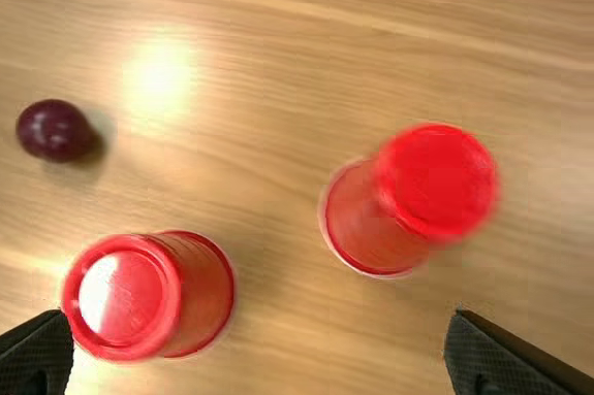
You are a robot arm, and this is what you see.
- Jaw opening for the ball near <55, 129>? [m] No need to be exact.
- Probably around 0.05 m.
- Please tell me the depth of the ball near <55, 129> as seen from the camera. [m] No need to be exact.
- The camera is 0.30 m from the ball near <55, 129>.
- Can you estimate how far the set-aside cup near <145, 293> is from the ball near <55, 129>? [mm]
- It's about 171 mm.
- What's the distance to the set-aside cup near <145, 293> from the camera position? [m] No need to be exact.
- It's about 0.20 m away.
